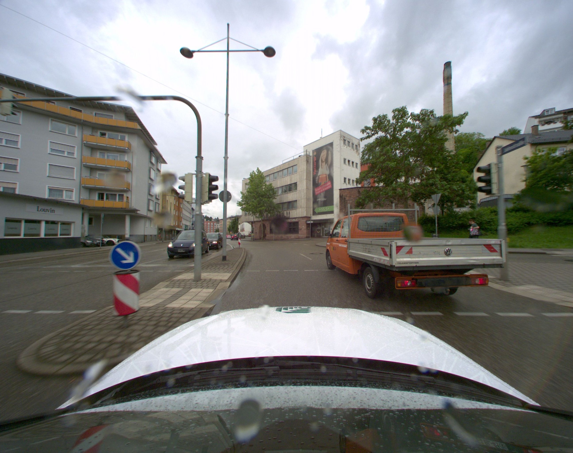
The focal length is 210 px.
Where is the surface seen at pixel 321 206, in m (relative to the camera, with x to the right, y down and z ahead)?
(5.23, -3.10, 36.79)

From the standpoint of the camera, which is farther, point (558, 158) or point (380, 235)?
point (558, 158)

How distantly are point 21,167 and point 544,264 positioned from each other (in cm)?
4420

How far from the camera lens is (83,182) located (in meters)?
27.3

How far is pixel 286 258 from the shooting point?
38.5 feet

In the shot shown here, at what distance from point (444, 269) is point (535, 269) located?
6072 millimetres

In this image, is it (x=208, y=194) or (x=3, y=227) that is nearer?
(x=208, y=194)

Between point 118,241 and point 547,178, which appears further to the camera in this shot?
point 118,241

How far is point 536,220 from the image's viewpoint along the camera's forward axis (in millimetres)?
17220

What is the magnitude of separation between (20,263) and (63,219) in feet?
23.1

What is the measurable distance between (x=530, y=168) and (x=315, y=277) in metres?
25.2

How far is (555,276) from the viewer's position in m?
5.63

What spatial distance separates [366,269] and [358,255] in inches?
29.5

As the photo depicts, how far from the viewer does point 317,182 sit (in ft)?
123

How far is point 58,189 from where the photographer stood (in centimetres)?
2685

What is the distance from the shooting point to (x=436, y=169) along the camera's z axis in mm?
19643

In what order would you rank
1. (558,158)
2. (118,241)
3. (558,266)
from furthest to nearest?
(118,241) > (558,158) > (558,266)

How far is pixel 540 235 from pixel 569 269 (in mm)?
12772

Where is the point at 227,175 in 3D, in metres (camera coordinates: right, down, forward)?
(-3.07, -2.38, 10.48)

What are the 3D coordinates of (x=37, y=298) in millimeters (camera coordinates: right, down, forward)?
(-6204, 1780, 5256)

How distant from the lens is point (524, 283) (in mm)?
5333

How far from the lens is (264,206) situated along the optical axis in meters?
39.8

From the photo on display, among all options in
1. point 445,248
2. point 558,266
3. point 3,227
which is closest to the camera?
point 445,248
